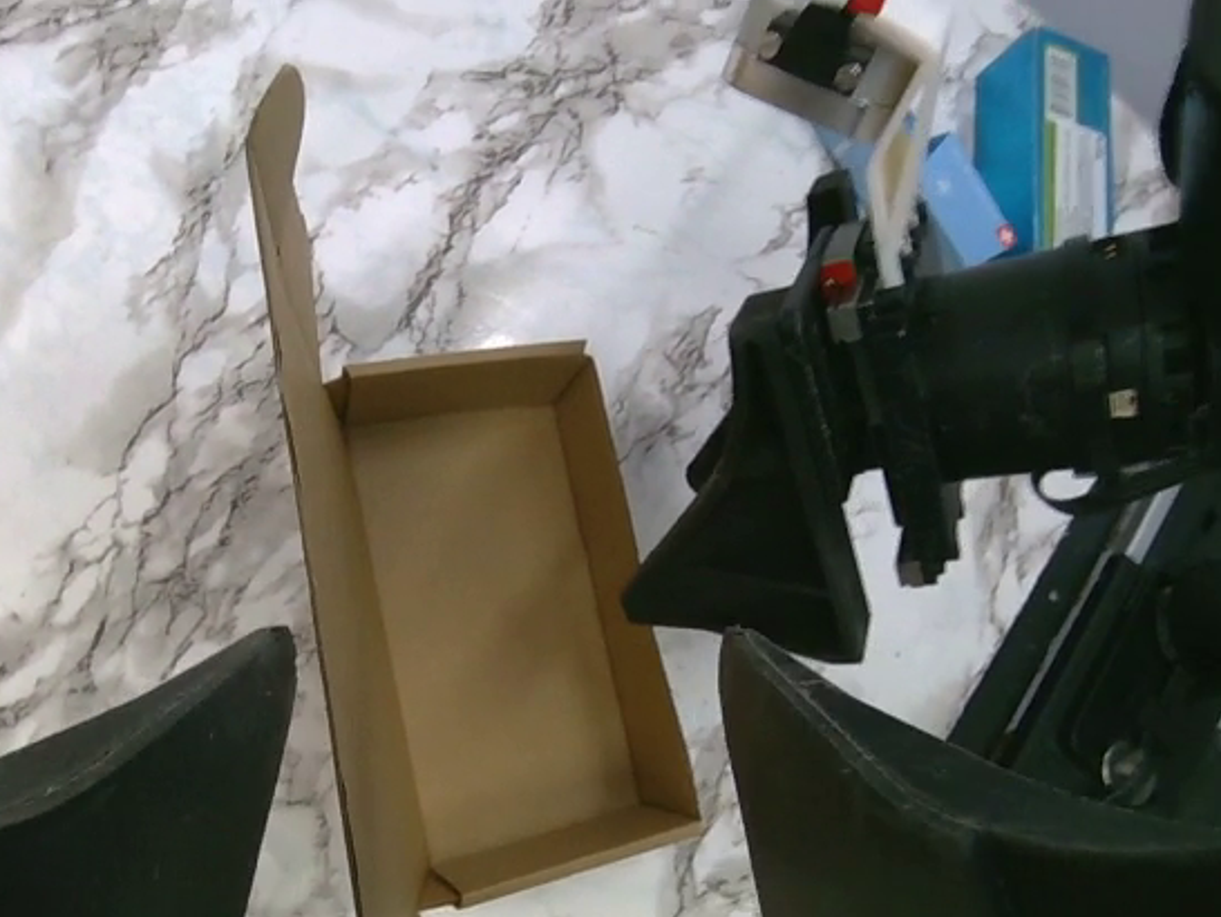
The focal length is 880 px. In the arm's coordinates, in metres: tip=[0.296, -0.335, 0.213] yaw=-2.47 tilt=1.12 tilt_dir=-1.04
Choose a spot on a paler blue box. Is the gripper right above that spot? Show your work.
Paler blue box: pixel (969, 235)
Spot straight below the gripper: (395, 697)
Gap right in the image ~ 0.262 m
Gap up in the image ~ 0.216 m
Image right, in the arm's axes = (cos(yaw), sin(yaw)) = (cos(-2.47), sin(-2.47)) = (-0.783, -0.622)
Image up, in the arm's axes = (-sin(yaw), cos(yaw)) = (0.622, -0.783)
Move = gap right * image right + gap up * image up = 0.262 * (-0.783, -0.622) + 0.216 * (0.622, -0.783) = (-0.071, -0.332) m
Target = tip + move = (0.296, -0.335) + (-0.071, -0.332) = (0.225, -0.667) m
Distance to move = sqrt((-0.071)**2 + (-0.332)**2) = 0.340 m
Lined up (within 0.02 m)? 0.340 >= 0.02, so no
